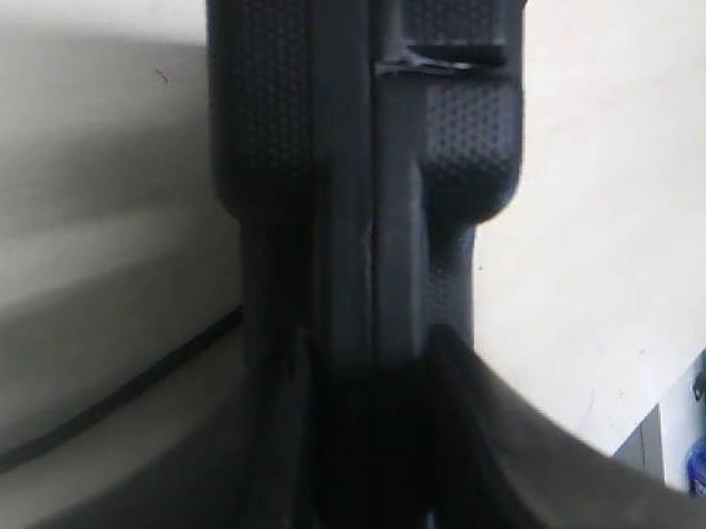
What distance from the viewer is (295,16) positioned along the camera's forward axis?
109 millimetres

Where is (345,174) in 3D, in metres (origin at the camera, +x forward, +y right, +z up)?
(0.109, -0.001, 0.016)

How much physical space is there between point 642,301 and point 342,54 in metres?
0.561

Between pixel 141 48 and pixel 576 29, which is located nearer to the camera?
pixel 141 48

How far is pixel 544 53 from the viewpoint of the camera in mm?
467

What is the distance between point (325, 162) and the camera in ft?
0.358

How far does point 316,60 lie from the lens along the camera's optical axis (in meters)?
0.109

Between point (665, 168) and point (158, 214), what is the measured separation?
0.526m

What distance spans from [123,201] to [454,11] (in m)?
0.192

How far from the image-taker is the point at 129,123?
0.263 m

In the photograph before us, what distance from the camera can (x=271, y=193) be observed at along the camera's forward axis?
0.112m

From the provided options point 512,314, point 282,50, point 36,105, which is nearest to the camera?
point 282,50

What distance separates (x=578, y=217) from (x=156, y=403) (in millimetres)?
373

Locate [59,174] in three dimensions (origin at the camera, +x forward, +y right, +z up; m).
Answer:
(0.247, -0.116, 0.036)

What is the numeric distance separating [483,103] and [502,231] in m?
0.339

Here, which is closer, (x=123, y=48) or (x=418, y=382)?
(x=418, y=382)

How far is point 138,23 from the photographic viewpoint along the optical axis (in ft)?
0.864

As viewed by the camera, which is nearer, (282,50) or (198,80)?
(282,50)

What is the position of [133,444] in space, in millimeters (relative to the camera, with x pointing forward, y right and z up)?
(274, -95, -77)

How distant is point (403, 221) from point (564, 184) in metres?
0.421

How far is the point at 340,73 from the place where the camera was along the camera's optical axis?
0.357 ft

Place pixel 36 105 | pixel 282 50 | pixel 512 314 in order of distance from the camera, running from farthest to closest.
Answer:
pixel 512 314 → pixel 36 105 → pixel 282 50

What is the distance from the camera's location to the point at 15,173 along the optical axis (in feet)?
0.777
